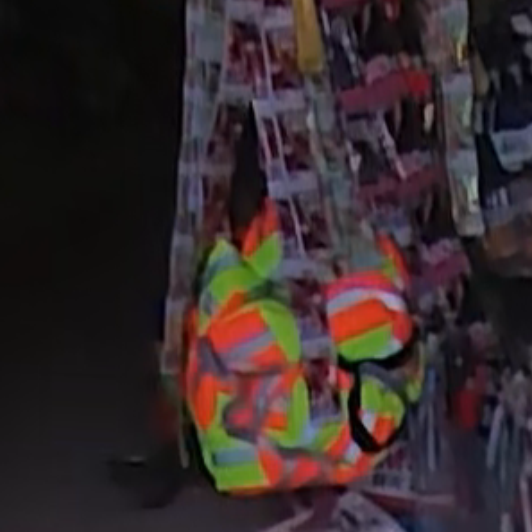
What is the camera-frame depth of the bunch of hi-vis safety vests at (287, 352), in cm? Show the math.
Edge pixels: (272, 202), (272, 493)
Actual size across the line of sight ≈ 27.6 cm
Size in pixels = 493 - 202 = 291 px
Focal length ≈ 1340 px
Depth = focal length · actual size / size in pixels = 1340 · 27.6 / 291 = 127.1 cm
